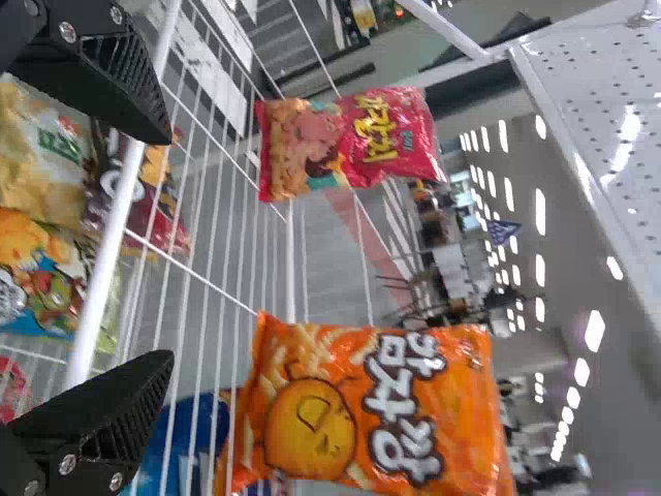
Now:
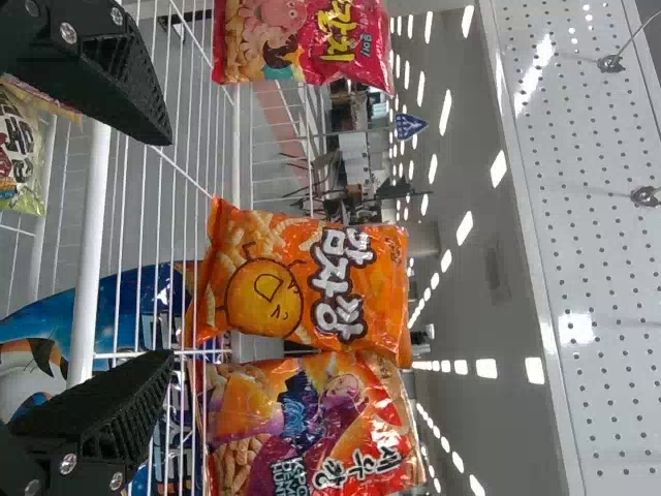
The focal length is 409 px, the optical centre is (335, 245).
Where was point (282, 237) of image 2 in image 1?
[329, 350]
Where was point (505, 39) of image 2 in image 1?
[562, 103]
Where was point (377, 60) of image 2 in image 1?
[422, 152]
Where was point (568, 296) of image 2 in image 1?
out of view
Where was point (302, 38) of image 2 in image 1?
[341, 147]
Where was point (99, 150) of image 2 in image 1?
[101, 267]
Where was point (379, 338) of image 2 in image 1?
[463, 478]
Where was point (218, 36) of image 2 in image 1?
[264, 161]
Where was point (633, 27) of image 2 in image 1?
out of view
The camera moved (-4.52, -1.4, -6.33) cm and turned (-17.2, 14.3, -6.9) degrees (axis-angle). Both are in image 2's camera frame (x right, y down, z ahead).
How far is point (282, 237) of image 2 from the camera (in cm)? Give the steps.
Same point in image 1: (329, 350)
Lens distortion: small
Corrected for the turn = (329, 350) rotated by (17.2, -14.3, 6.9) degrees = (220, 218)
Disparity in x = 220 - 282 = -62 px
Pixels from centre = 220 - 335 = -115 px
Depth = (focal length * move right - pixels from centre * move ahead) / disparity = (409 * (-4.52) - (-115) * (-6.33)) / (-62) = (-1848.68 - 727.95) / (-62) = -2576.63 / (-62) = 41.6 cm
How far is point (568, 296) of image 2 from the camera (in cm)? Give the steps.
Same point in image 1: out of view, so can't triangulate
Depth by eye ~ 44.6 cm
